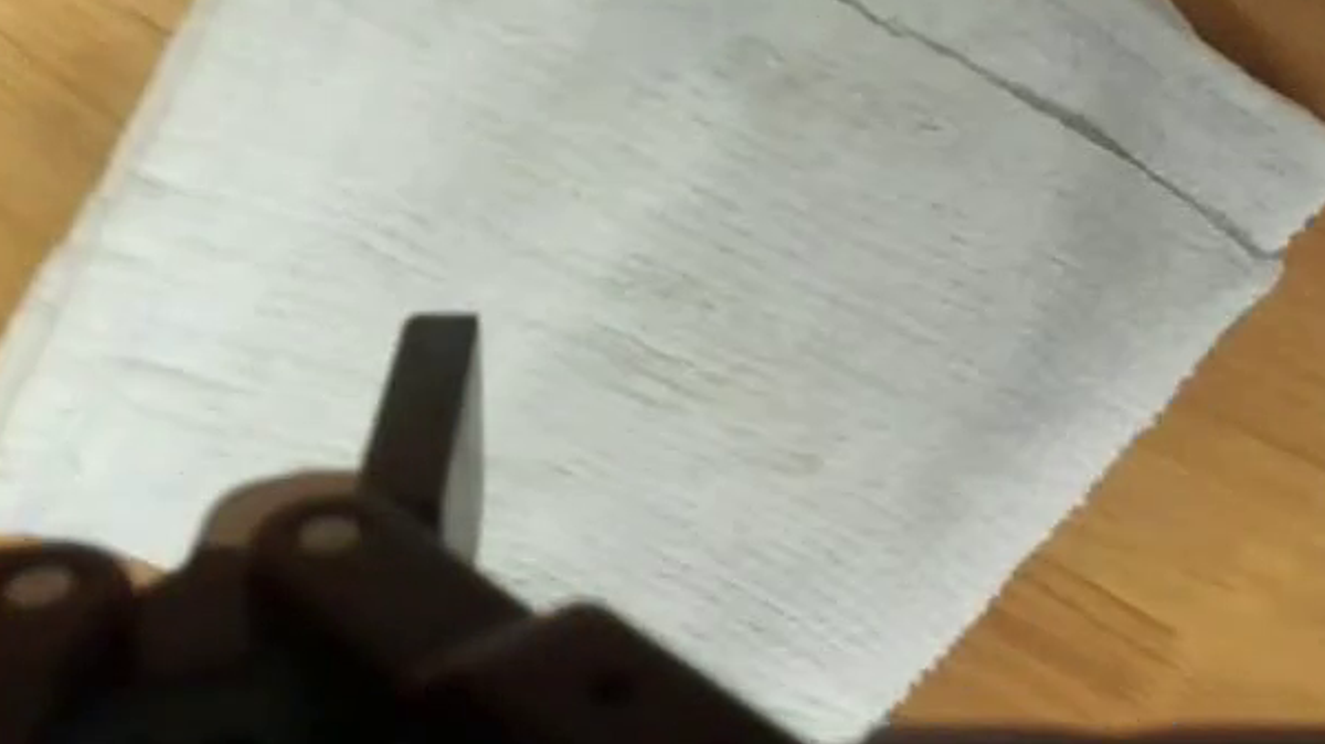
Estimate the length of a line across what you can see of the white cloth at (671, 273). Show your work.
Real size ≈ 20.2 cm
Edge pixels: (188, 16), (1084, 494)
Size in the image = √((1084 - 188)² + (494 - 16)²) = 1016 px
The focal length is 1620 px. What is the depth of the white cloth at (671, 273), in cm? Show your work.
Distance from the camera = focal length · real size / size in the image = 1620 · 20.2 / 1016 = 32.2 cm
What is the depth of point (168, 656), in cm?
10.9
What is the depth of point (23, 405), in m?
0.320
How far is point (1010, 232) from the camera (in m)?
0.310
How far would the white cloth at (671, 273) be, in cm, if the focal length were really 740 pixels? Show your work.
Distance from the camera = focal length · real size / size in the image = 740 · 20.2 / 1016 = 14.7 cm
